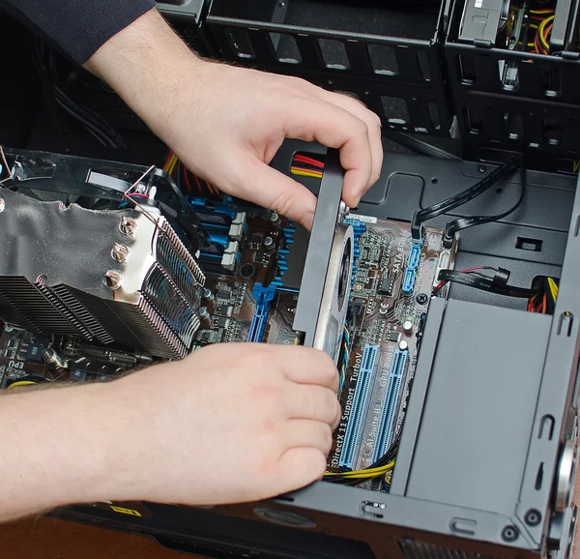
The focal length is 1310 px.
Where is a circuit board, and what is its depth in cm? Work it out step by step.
Pixel: (384, 336)
Edges: (357, 469), (405, 223)
Size in the image = sqrt((405 - 357)^2 + (469 - 223)^2) = 251 px
Real size: about 17.0 cm
Distance = focal length * real size / size in the image = 1310 * 17.0 / 251 = 88.7 cm
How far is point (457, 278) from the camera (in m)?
0.873
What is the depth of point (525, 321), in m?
0.760
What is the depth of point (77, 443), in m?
0.734
